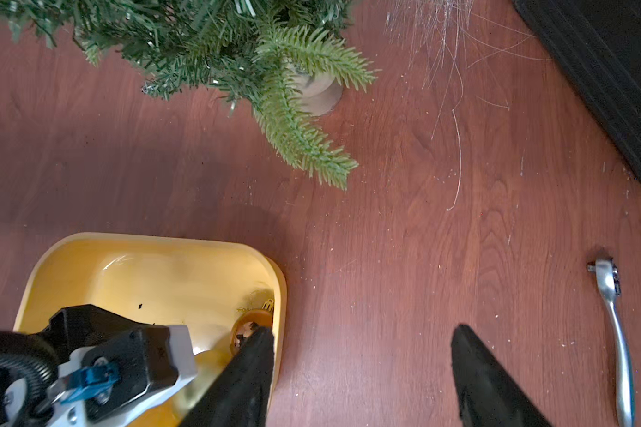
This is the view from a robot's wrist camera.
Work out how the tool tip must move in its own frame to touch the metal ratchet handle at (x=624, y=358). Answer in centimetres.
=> Go 25 cm to the right, 20 cm down and 13 cm forward.
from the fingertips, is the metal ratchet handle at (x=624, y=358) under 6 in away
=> no
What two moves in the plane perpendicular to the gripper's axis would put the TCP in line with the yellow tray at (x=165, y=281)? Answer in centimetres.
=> The sideways and vertical offset from the gripper's axis to the yellow tray at (x=165, y=281) is 23 cm to the left and 17 cm down.
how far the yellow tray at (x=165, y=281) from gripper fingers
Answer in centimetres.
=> Estimated at 34 cm.
